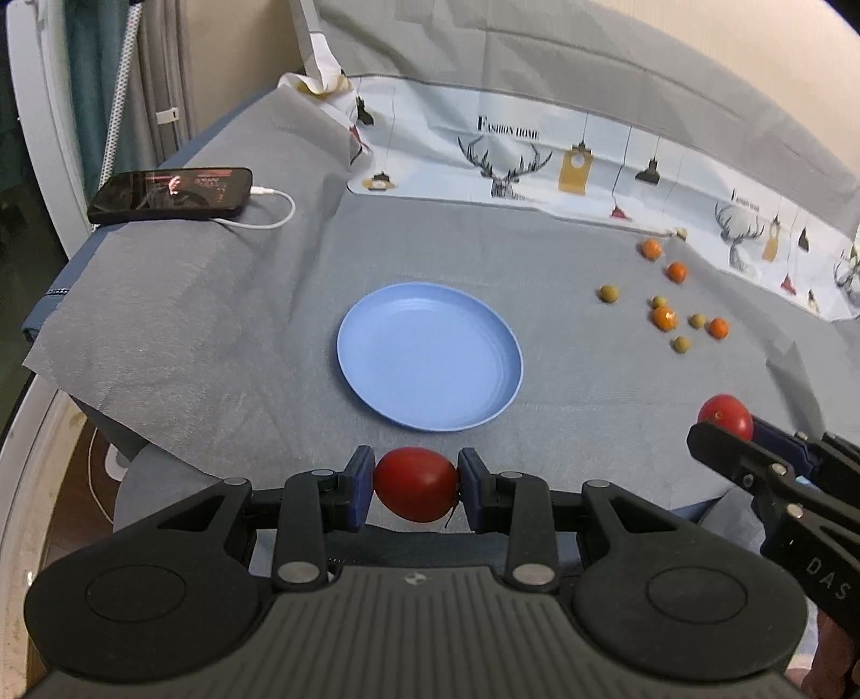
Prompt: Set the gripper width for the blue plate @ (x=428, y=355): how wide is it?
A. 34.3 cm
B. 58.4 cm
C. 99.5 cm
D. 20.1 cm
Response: D

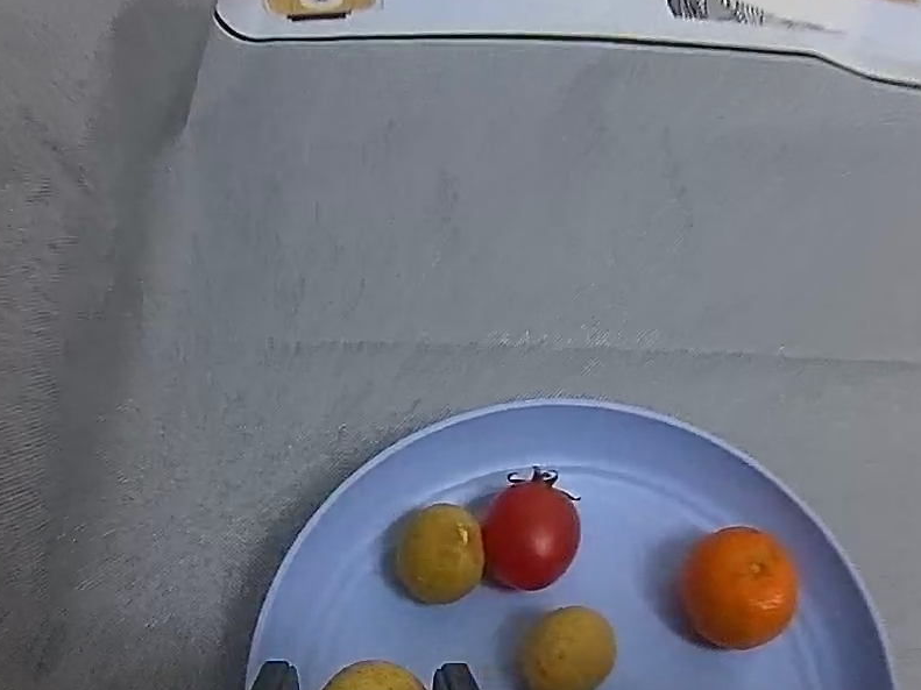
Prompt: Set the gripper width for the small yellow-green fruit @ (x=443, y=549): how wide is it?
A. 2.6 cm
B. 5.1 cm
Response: A

